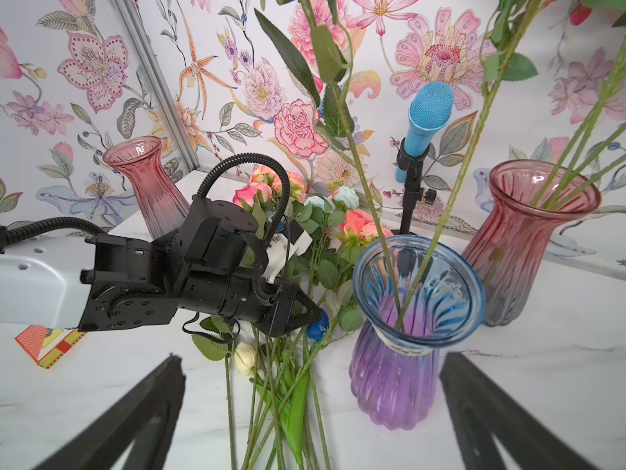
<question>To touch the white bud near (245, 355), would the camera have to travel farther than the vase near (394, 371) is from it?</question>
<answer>Yes</answer>
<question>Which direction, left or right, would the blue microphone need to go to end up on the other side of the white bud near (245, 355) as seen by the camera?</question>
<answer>Left</answer>
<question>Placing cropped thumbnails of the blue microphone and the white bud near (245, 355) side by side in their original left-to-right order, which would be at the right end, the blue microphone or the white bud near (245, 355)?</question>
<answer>The blue microphone</answer>
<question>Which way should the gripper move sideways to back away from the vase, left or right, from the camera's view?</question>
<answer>Left</answer>
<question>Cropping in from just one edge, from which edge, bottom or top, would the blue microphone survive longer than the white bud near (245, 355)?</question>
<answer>Bottom</answer>
